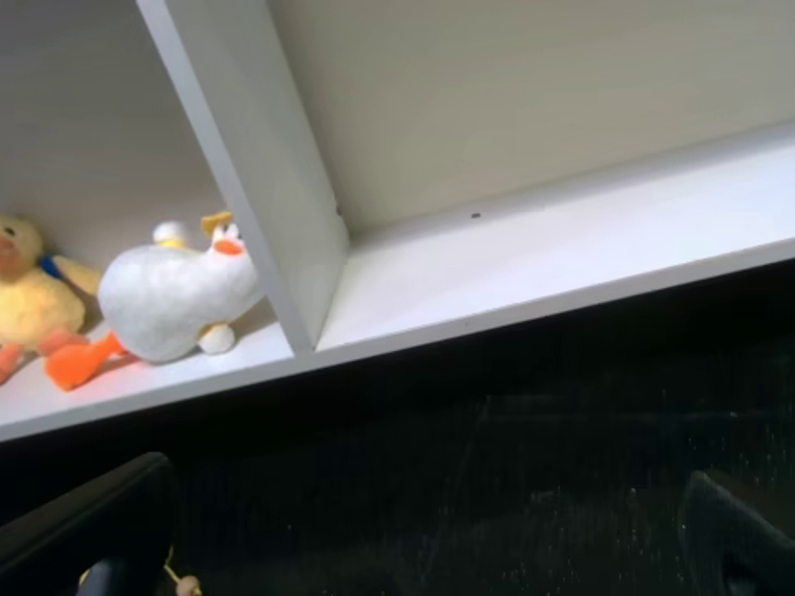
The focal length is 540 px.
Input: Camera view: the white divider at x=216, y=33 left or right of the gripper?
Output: Left!
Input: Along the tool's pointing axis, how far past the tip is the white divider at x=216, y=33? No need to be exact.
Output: It's 10 in.
